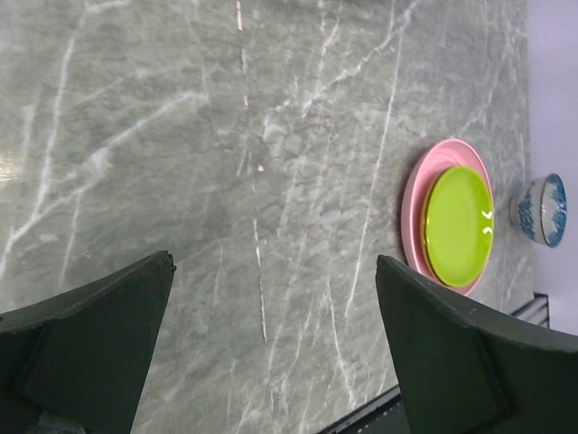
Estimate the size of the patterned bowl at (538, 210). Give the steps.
Physical size ≈ 10.0 cm
Edges: (538, 179), (538, 242)
Size in pixels = 242 - 179 = 63 px
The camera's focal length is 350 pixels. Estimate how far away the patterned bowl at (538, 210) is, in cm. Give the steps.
Distance from the camera = focal length · physical size / size in pixels = 350 · 10.0 / 63 = 55.6 cm
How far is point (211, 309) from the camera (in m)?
0.273
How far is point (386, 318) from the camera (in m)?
0.131
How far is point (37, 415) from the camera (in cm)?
7.3
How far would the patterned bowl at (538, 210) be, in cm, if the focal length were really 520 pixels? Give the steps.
Distance from the camera = focal length · physical size / size in pixels = 520 · 10.0 / 63 = 82.5 cm
